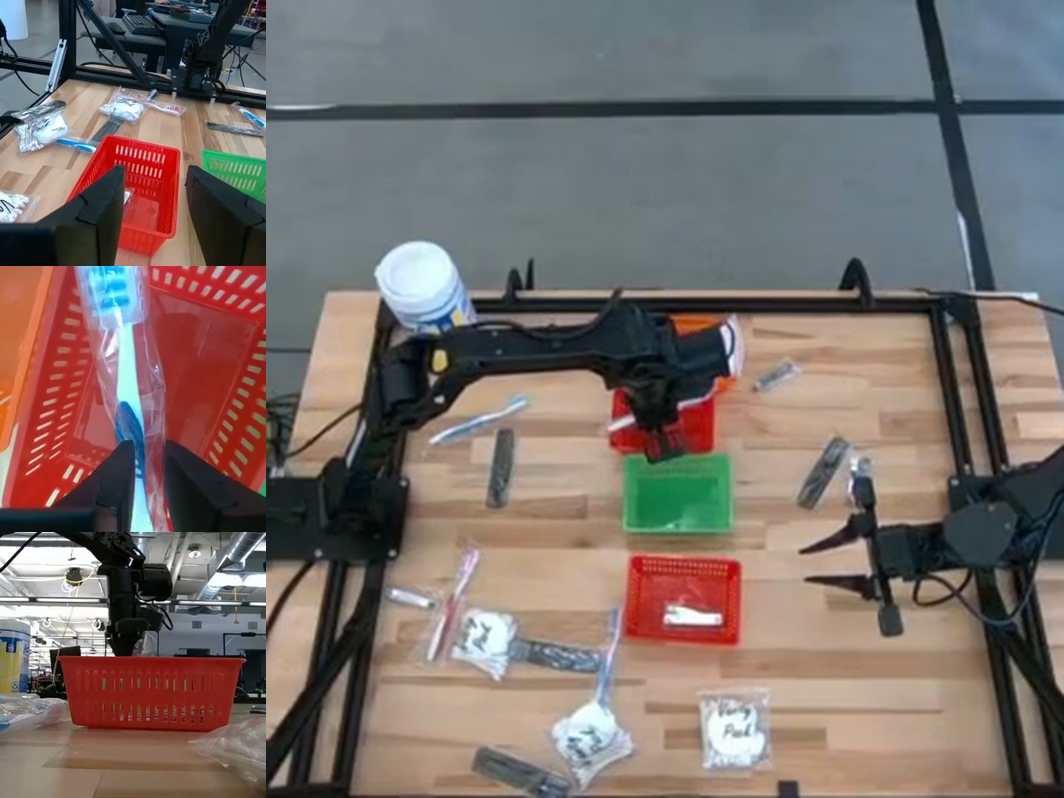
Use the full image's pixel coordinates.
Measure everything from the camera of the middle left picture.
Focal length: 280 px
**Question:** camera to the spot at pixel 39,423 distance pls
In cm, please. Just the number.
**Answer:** 13.8

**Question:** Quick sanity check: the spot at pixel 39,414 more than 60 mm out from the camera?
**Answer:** yes

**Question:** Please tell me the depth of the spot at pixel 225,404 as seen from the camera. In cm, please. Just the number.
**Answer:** 16.8

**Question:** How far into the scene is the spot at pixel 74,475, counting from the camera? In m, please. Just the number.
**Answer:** 0.183

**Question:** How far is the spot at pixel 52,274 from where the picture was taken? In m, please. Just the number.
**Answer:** 0.112

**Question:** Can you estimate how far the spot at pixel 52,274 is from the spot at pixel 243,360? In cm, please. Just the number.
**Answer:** 11.3

